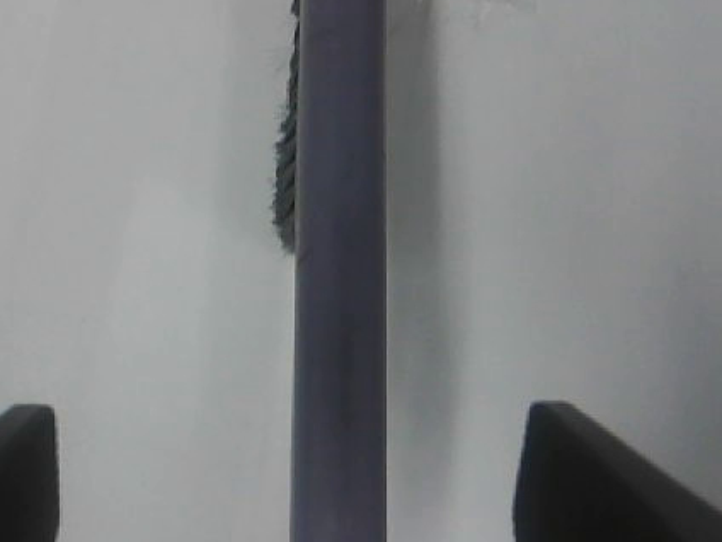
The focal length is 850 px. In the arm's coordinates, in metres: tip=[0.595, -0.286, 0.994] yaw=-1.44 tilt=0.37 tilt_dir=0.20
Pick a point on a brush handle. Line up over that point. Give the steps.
Brush handle: pixel (338, 377)
Going straight down, the gripper lands at: (288, 349)
Gap right in the image ≈ 0.015 m
Gap up in the image ≈ -0.007 m
Image right, in the arm's axes = (cos(yaw), sin(yaw)) = (cos(-1.44), sin(-1.44)) = (0.130, -0.991)
Image up, in the arm's axes = (-sin(yaw), cos(yaw)) = (0.991, 0.130)
Move = gap right × image right + gap up × image up = 0.015 × (0.130, -0.991) + (-0.007) × (0.991, 0.130) = (-0.005, -0.016) m
Goal = tip + move = (0.595, -0.286) + (-0.005, -0.016) = (0.590, -0.302) m
Distance to move = √((-0.005)² + (-0.016)²) = 0.017 m
Lined up to begin with (within 0.02 m)? 0.017 < 0.02, so yes
